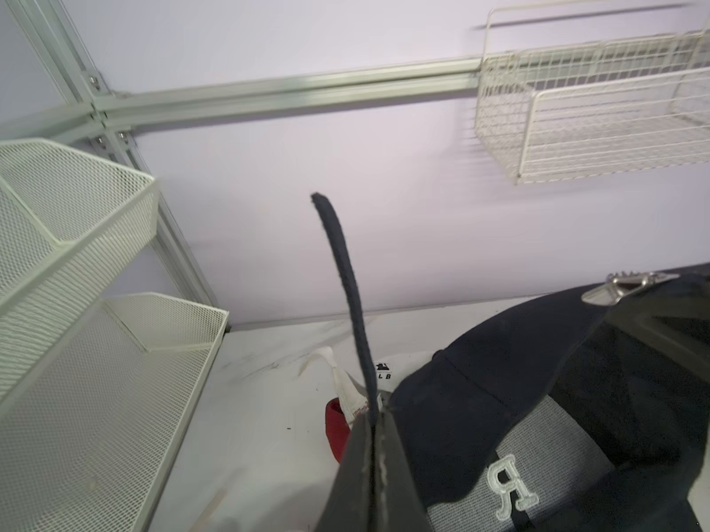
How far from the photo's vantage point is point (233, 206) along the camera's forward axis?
1.634ft

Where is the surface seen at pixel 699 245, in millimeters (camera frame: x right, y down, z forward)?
(666, -37, 526)

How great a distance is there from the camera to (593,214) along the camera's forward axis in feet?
1.620

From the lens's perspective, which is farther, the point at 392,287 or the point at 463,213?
the point at 392,287

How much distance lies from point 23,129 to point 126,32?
0.488 feet

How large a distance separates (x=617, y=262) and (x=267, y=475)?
70.4 centimetres

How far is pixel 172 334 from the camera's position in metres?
0.405

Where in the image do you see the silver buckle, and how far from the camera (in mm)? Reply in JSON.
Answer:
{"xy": [625, 286], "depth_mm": 126}

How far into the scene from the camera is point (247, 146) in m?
0.440

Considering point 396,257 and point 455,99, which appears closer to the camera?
point 455,99

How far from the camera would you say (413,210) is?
0.494 meters

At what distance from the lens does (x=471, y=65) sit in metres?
0.355

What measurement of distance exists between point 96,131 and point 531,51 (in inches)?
21.65

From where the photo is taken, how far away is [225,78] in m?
0.390

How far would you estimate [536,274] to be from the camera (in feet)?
1.871

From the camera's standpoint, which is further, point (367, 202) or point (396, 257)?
point (396, 257)

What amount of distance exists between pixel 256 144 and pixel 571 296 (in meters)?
0.426

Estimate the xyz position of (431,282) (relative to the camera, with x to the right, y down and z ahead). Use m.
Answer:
(0.153, 0.031, 0.585)
